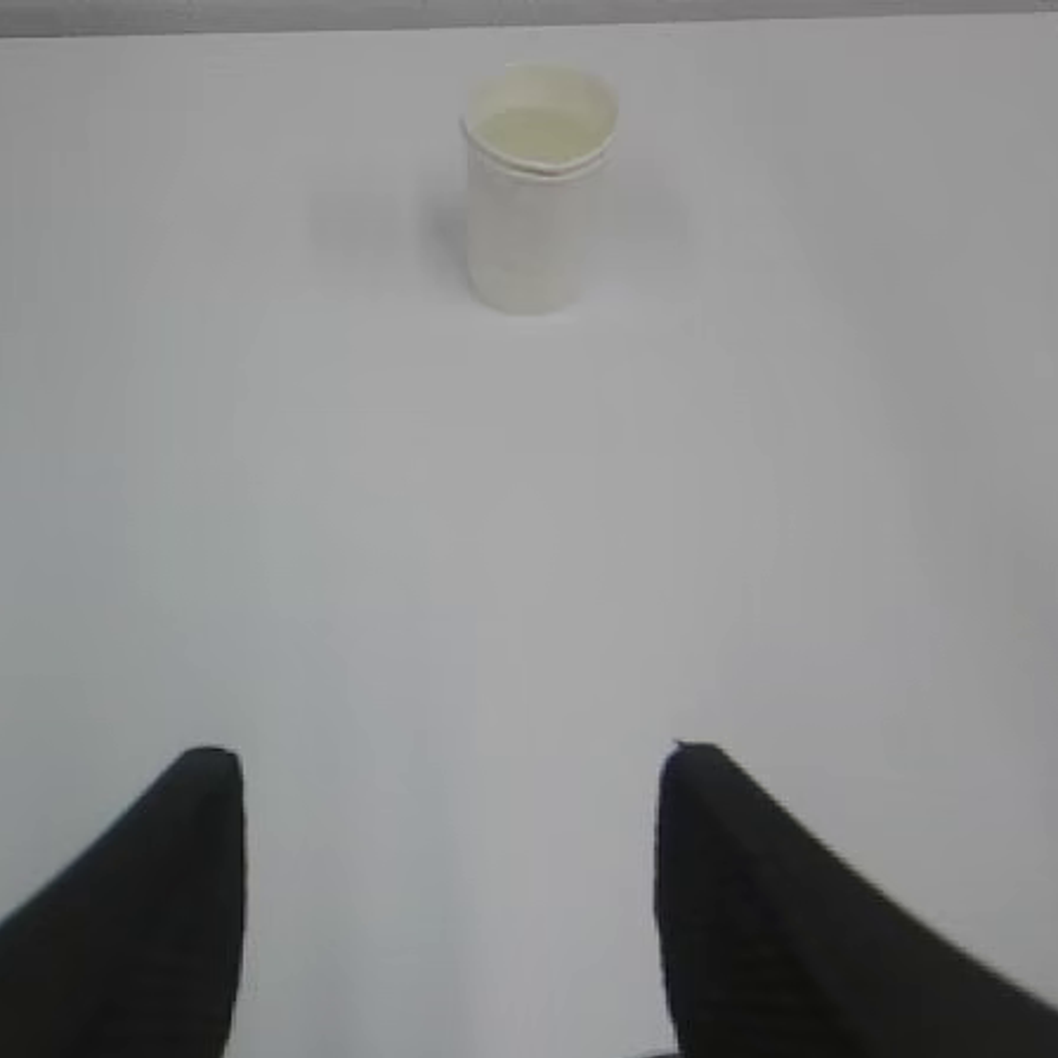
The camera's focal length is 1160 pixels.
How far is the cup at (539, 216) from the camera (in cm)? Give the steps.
Physical size ≈ 10.5 cm
Edges: (539, 64), (539, 312)
Size in the image = 312 - 64 = 248 px
Distance from the camera = focal length · physical size / size in the image = 1160 · 10.5 / 248 = 49.1 cm
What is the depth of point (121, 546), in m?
0.45
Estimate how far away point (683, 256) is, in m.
0.56
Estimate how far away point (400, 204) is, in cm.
58.5
